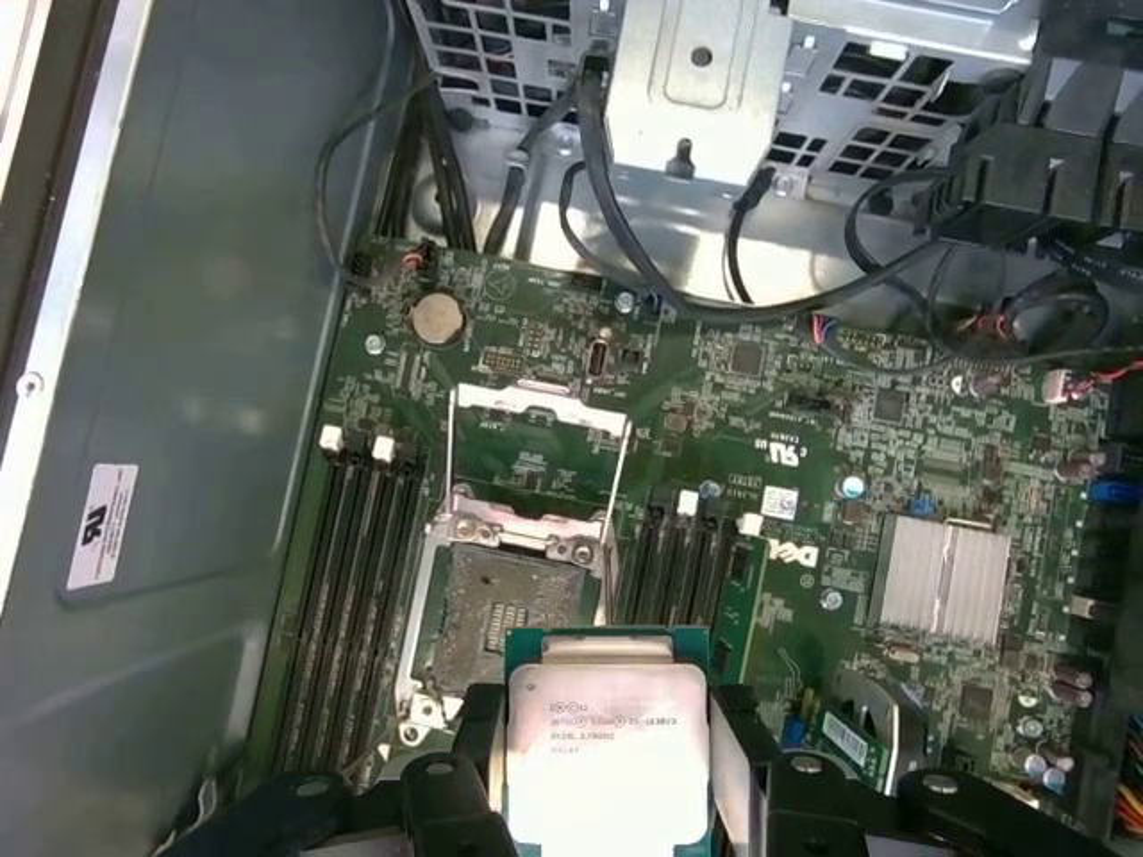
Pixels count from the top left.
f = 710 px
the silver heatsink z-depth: 26 cm.
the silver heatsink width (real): 5 cm.
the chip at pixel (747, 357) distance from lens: 28 cm.
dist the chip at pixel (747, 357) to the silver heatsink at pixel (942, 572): 11 cm.
